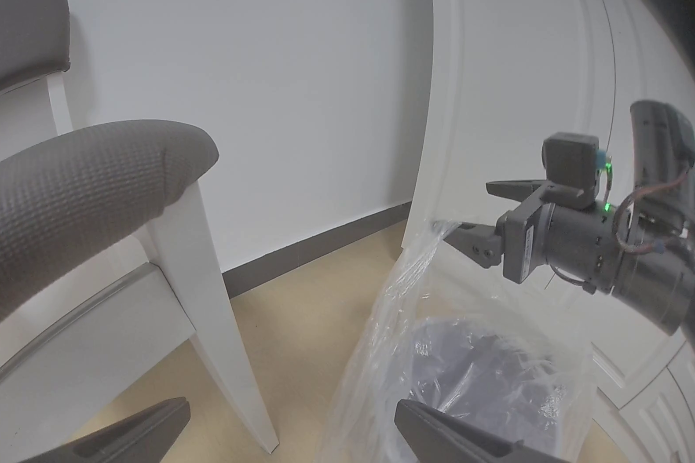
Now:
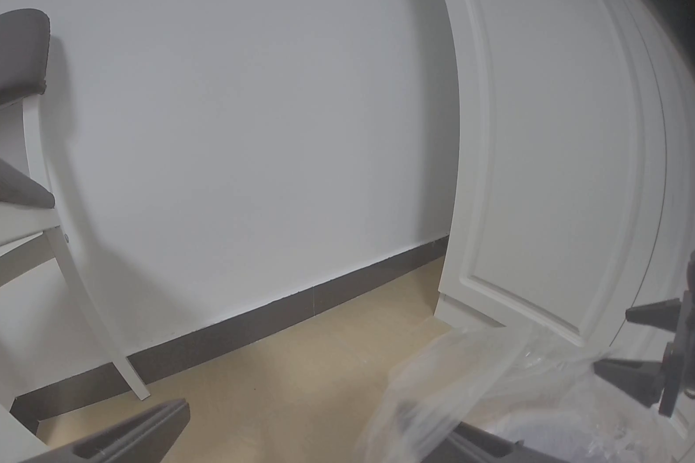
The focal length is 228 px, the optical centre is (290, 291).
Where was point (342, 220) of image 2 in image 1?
[323, 185]
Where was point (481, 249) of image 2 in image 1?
[436, 214]
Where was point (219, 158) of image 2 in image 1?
[225, 133]
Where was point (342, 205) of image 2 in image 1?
[323, 172]
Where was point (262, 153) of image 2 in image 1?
[261, 129]
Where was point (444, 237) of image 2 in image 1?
[408, 202]
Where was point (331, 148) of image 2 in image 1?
[317, 124]
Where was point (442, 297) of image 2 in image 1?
[403, 250]
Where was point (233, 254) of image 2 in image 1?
[234, 214]
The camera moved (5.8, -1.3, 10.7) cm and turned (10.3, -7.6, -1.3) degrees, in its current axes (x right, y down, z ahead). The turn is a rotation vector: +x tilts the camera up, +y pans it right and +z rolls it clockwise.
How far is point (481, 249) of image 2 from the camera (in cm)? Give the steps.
Match in image 1: (436, 214)
Lens distortion: too large to triangulate
Depth by eye ~ 38.3 cm
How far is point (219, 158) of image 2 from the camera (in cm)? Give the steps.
Match in image 1: (225, 133)
Lens distortion: too large to triangulate
Depth by eye ~ 35.9 cm
